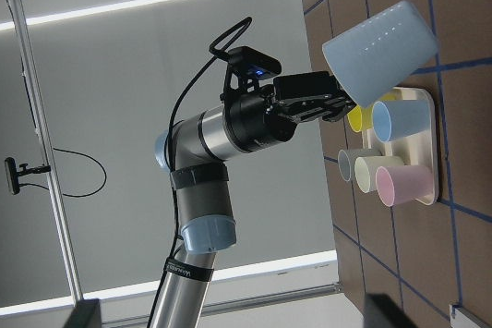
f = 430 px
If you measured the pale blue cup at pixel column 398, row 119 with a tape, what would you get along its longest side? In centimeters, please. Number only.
9.7
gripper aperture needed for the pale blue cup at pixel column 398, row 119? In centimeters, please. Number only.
6.4
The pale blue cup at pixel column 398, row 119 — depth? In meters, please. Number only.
0.747
